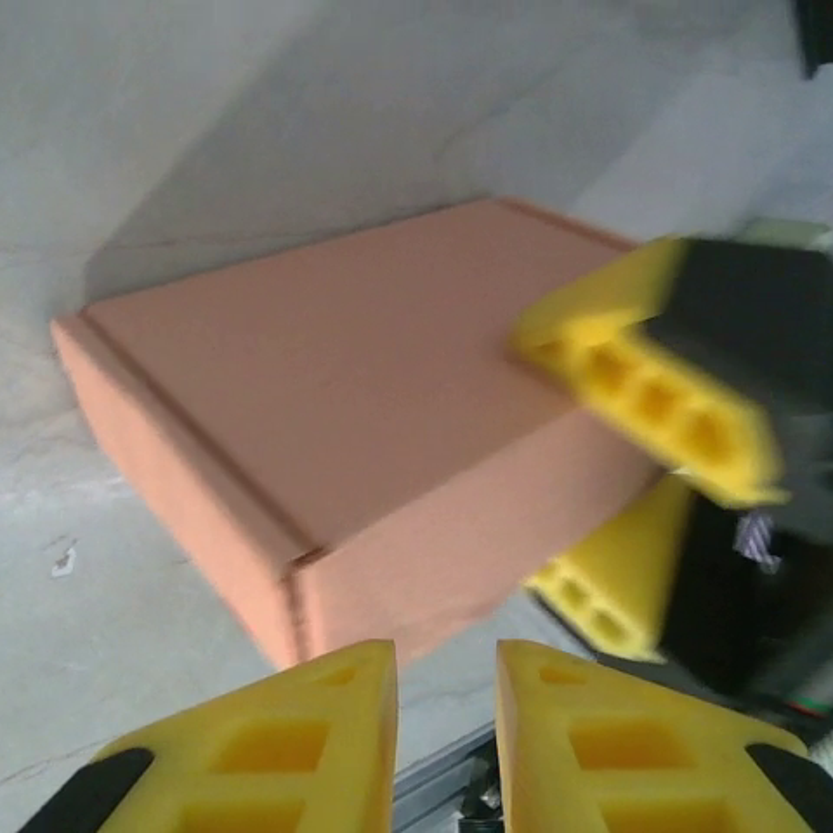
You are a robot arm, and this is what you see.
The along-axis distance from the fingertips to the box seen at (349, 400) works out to 6 centimeters.
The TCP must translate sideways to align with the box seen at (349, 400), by 2 centimeters left.
